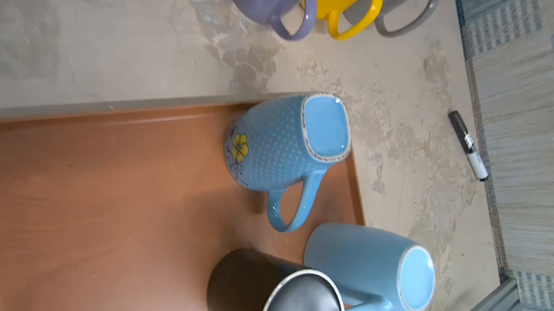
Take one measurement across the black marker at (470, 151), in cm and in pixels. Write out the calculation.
Real span ≈ 14.4 cm
Edges: (452, 111), (484, 180)
Span in pixels = √((484 - 452)² + (180 - 111)²) = 76 px
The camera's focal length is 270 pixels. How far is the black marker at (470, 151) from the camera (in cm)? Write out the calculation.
Distance = focal length · real span / span in pixels = 270 · 14.4 / 76 = 51.2 cm
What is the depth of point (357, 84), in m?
0.378
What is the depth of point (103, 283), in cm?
21.9
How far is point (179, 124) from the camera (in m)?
0.256
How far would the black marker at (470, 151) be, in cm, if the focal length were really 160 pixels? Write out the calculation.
Distance = focal length · real span / span in pixels = 160 · 14.4 / 76 = 30.3 cm
